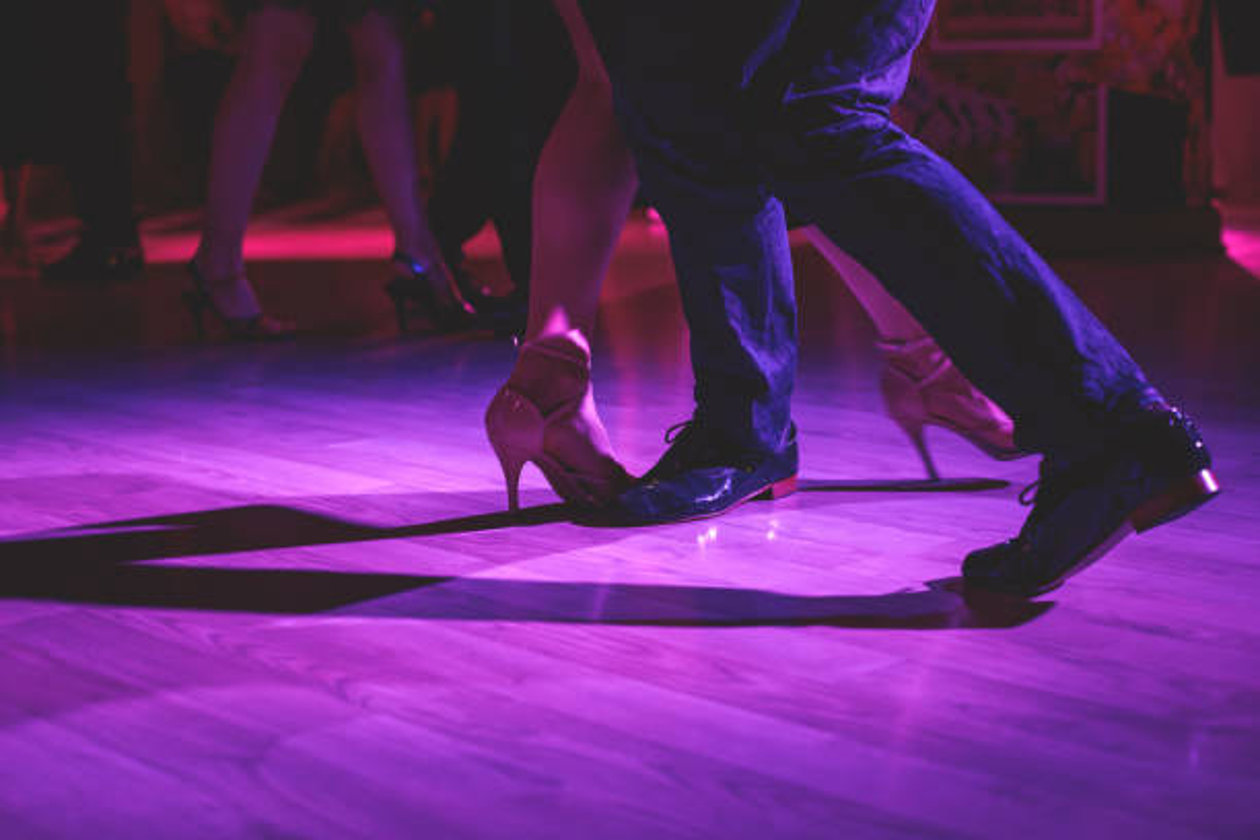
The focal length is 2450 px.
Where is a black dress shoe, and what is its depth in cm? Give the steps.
Location: (1100, 503)
Endpoints: (974, 585), (1199, 437)
Apparent span = sqrt((1199 - 974)^2 + (585 - 437)^2) = 269 px
Real span: about 24.9 cm
Depth = focal length * real span / apparent span = 2450 * 24.9 / 269 = 226.8 cm
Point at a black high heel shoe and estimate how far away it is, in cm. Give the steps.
Location: (229, 322)
Endpoints: (184, 293), (289, 336)
Apparent span = sqrt((289 - 184)^2 + (336 - 293)^2) = 113 px
Real span: about 20.2 cm
Depth = focal length * real span / apparent span = 2450 * 20.2 / 113 = 438.0 cm
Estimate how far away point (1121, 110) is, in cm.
626.1
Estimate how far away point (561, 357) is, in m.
2.743
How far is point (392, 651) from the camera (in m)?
2.256
